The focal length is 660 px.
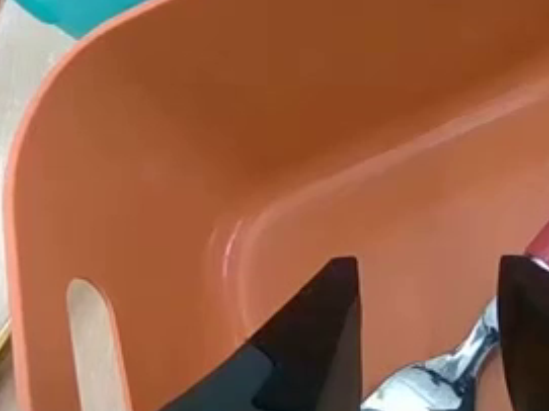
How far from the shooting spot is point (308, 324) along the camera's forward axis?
79mm

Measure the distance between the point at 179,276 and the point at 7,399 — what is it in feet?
0.26

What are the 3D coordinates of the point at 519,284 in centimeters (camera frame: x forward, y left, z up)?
(8.9, -3.5, -1.1)

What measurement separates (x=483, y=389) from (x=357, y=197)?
0.07 metres

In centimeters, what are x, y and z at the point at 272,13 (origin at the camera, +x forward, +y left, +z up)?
(16.2, 0.0, 4.7)

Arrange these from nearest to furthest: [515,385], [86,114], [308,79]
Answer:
1. [515,385]
2. [86,114]
3. [308,79]

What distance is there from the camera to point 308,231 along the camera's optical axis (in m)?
0.20

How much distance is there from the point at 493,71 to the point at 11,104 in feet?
0.62

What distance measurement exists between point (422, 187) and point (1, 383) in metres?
0.15

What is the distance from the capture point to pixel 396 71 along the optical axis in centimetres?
18.6

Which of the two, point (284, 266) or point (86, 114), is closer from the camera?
point (86, 114)

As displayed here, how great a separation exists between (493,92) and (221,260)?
3.87 inches

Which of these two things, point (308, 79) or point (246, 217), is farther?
point (246, 217)

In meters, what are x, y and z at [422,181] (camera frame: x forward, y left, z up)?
(0.195, -0.045, 0.007)

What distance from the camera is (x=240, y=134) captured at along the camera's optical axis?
0.625ft

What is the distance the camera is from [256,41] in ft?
0.55

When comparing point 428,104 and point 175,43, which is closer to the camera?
point 175,43

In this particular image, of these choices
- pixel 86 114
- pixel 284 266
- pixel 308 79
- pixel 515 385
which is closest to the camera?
pixel 515 385

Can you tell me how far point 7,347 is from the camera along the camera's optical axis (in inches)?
8.95

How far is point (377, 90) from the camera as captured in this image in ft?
0.62

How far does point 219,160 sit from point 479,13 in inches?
3.33

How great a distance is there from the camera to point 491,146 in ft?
0.63

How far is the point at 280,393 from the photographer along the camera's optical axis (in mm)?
64
